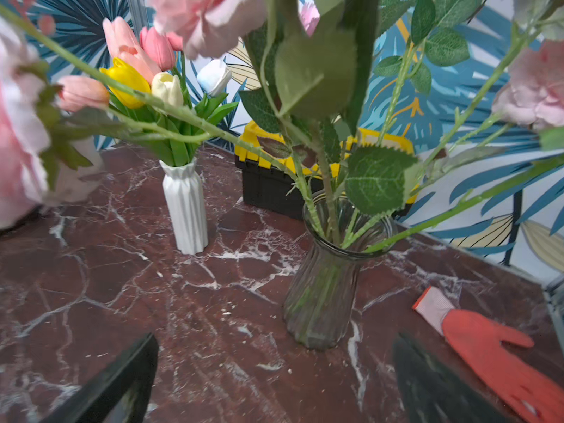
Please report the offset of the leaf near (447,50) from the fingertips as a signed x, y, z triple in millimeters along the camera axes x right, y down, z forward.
(178, -202, 149)
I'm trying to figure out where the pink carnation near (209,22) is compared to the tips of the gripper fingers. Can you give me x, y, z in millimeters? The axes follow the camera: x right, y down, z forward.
(-29, -127, 10)
